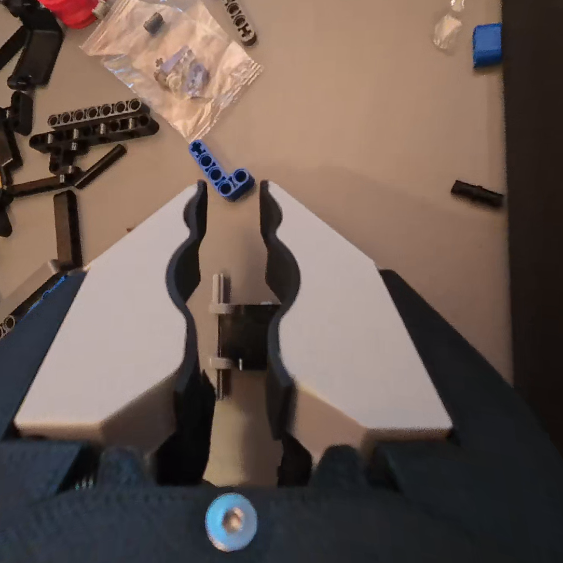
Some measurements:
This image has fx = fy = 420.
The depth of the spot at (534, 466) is 66 mm.
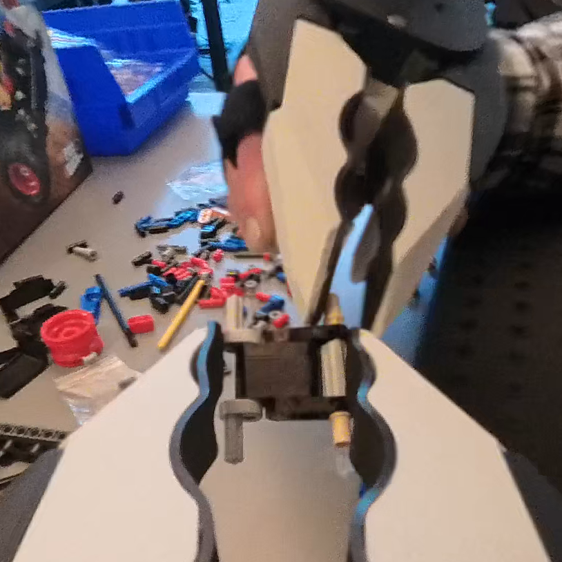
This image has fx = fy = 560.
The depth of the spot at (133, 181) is 560 mm.
